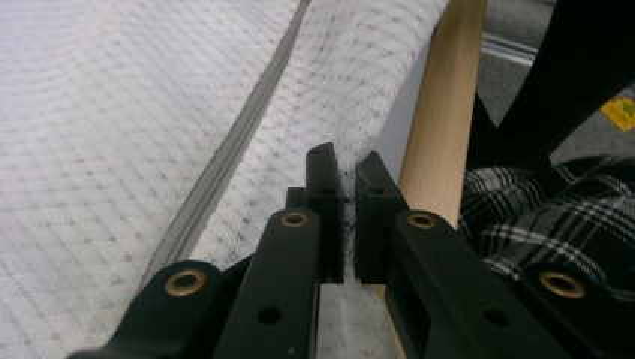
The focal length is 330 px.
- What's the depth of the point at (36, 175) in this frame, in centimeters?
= 12
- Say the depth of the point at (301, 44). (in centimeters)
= 15
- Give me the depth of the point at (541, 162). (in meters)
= 0.25
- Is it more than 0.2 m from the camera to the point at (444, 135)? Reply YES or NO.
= NO
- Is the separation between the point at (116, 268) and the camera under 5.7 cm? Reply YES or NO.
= NO
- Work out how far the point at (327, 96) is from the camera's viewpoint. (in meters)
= 0.13
